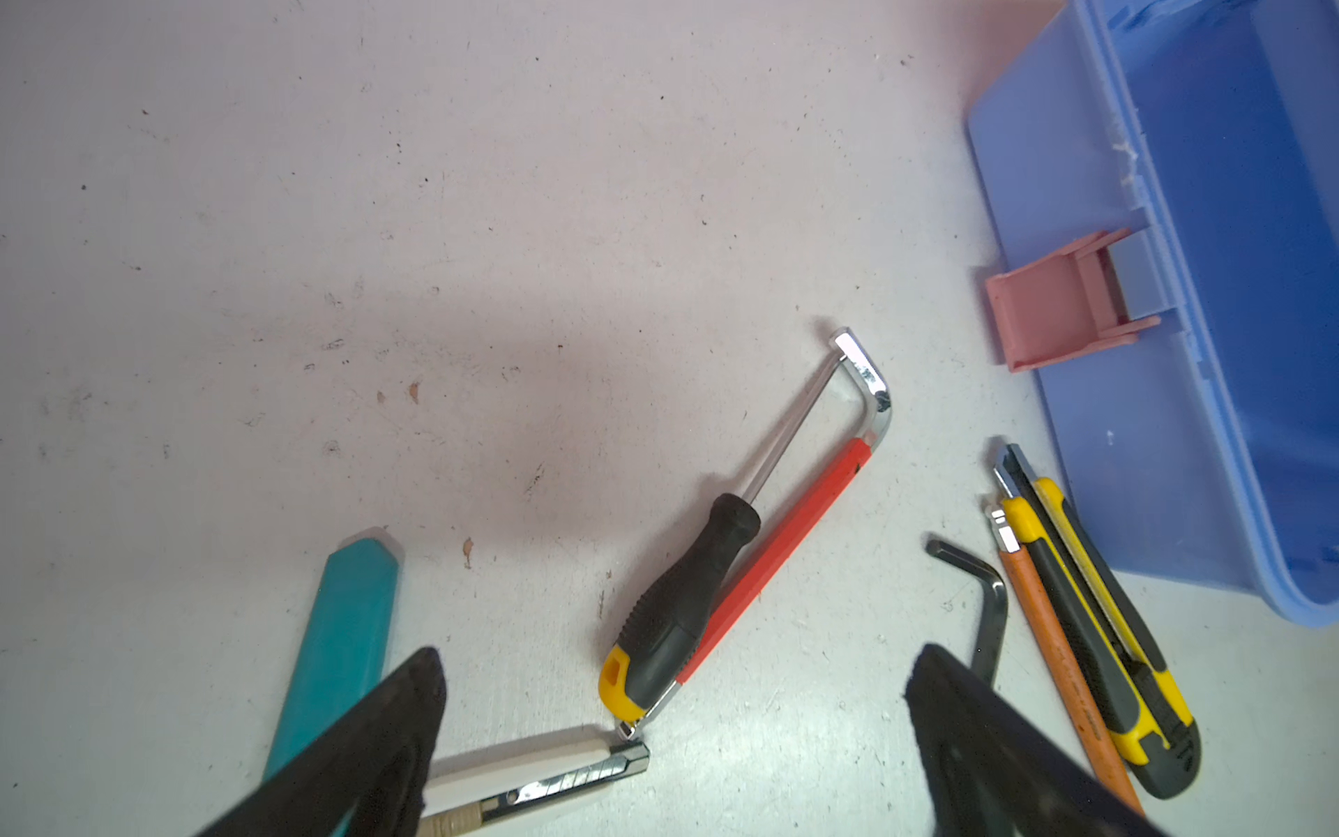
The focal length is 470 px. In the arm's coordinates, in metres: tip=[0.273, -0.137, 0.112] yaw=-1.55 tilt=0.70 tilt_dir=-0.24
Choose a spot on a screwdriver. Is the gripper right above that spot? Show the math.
Screwdriver: at (662, 632)
Spot straight below the gripper: (615, 597)
Error right in the image ≈ 0.015 m
Error up in the image ≈ -0.008 m
Image right, in the arm's axes = (cos(yaw), sin(yaw)) = (cos(-1.55), sin(-1.55)) = (0.021, -1.000)
Image up, in the arm's axes = (-sin(yaw), cos(yaw)) = (1.000, 0.021)
Move = error right × image right + error up × image up = 0.015 × (0.021, -1.000) + (-0.008) × (1.000, 0.021) = (-0.008, -0.015) m
Goal = tip + move = (0.273, -0.137) + (-0.008, -0.015) = (0.265, -0.152) m
Distance to move = √((-0.008)² + (-0.015)²) = 0.017 m
Lined up (within 0.02 m)? 0.017 < 0.02, so yes
